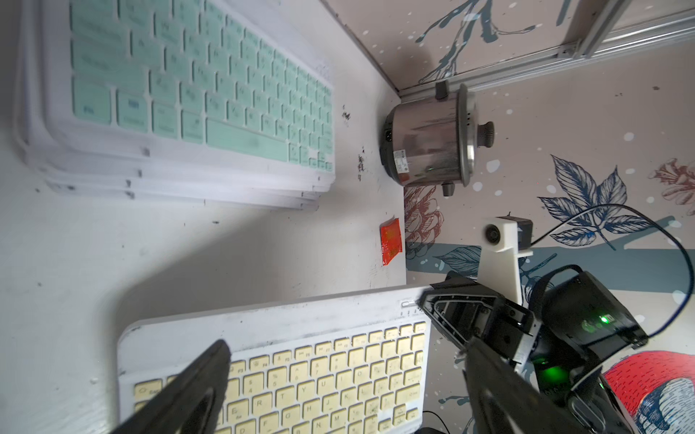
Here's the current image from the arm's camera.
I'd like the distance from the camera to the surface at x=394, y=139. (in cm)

53.1

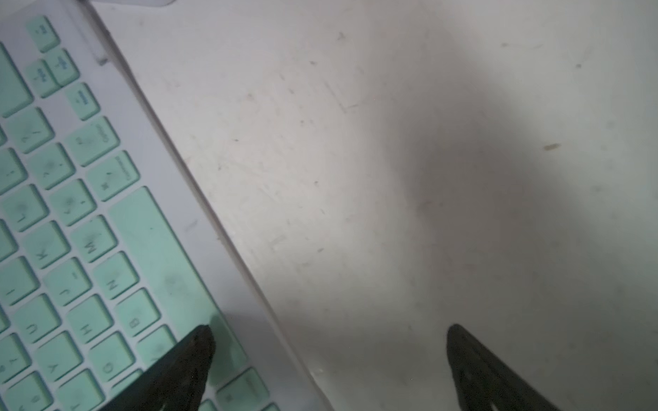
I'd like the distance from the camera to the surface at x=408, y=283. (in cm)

10.9

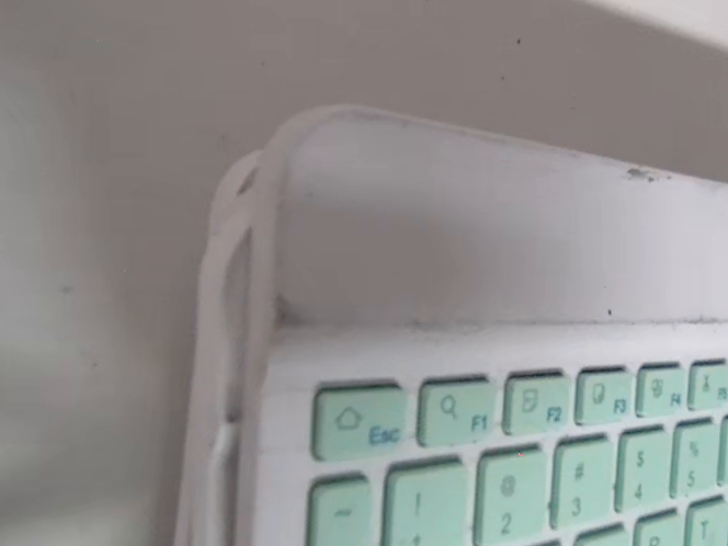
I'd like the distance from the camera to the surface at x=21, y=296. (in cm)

12.1

